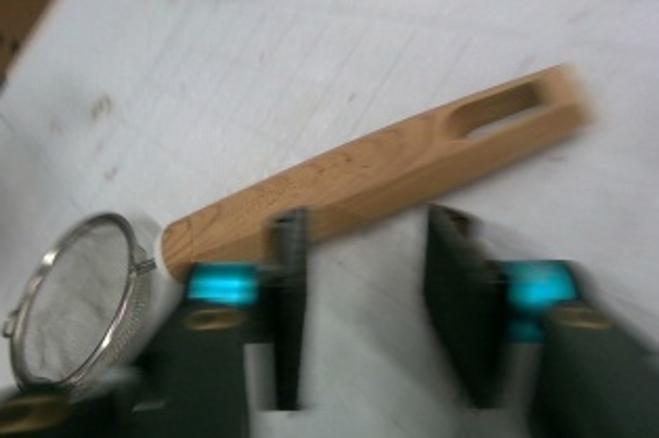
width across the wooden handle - 2.1cm
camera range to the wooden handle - 10.6cm
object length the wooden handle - 11.4cm
